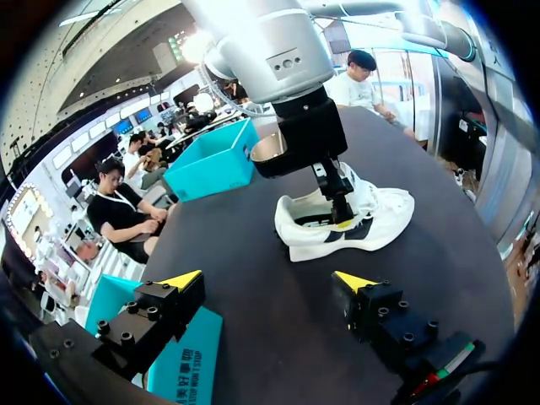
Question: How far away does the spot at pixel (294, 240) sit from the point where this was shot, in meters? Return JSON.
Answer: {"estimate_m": 0.296}

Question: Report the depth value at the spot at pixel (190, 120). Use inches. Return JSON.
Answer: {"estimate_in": 82.1}

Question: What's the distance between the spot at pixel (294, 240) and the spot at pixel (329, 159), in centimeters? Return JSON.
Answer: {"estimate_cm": 15.7}

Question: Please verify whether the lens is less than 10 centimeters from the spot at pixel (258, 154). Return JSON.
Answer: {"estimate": false}

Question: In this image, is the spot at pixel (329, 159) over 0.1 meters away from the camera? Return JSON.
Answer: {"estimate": true}

